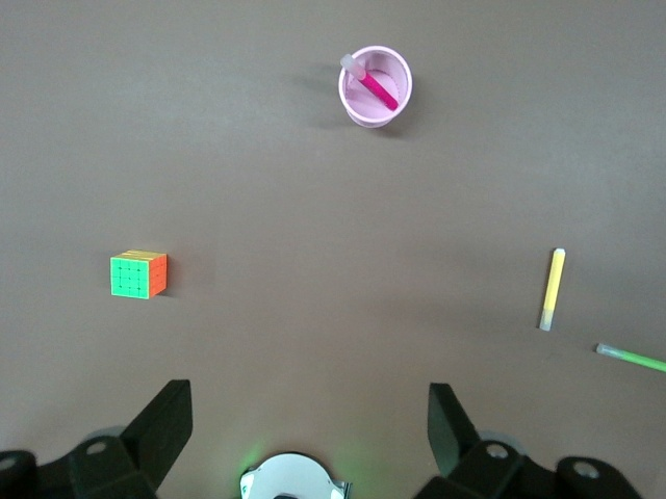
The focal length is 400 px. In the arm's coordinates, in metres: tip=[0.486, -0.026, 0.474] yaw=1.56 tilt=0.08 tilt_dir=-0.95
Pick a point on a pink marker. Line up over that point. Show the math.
Pink marker: at (348, 61)
Where the gripper would land: (350, 251)
Error right in the picture ≈ 0.004 m
Error up in the picture ≈ 0.246 m
Picture right, in the arm's axes = (cos(yaw), sin(yaw)) = (cos(1.56), sin(1.56)) = (0.011, 1.000)
Picture up, in the arm's axes = (-sin(yaw), cos(yaw)) = (-1.000, 0.011)
Move = error right × picture right + error up × picture up = 0.004 × (0.011, 1.000) + 0.246 × (-1.000, 0.011) = (-0.246, 0.007) m
New position = tip + move = (0.486, -0.026) + (-0.246, 0.007) = (0.240, -0.019) m
Distance to move = √((-0.246)² + 0.007²) = 0.246 m
Lined up already (within 0.02 m)? 0.246 ≥ 0.02, so no
